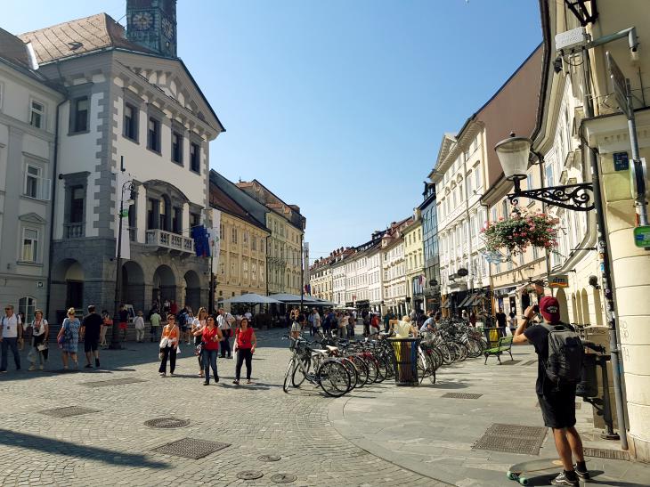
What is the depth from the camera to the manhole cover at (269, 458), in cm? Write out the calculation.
Edge pixels: (257, 458), (281, 458)
Real size parallel to the image plane ≈ 27.7 cm
Size in pixels = 281 − 257 = 24 px
Focal length ≈ 520 px
Distance from the camera = focal length × real size / size in pixels = 520 × 27.7 / 24 = 600.2 cm
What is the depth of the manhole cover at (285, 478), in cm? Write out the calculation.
Edge pixels: (270, 478), (296, 478)
Real size parallel to the image plane ≈ 27.3 cm
Size in pixels = 296 − 270 = 26 px
Distance from the camera = focal length × real size / size in pixels = 520 × 27.3 / 26 = 546.0 cm
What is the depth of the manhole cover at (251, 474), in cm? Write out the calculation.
Edge pixels: (236, 475), (263, 475)
Real size parallel to the image plane ≈ 28.2 cm
Size in pixels = 263 − 236 = 27 px
Distance from the camera = focal length × real size / size in pixels = 520 × 28.2 / 27 = 543.1 cm
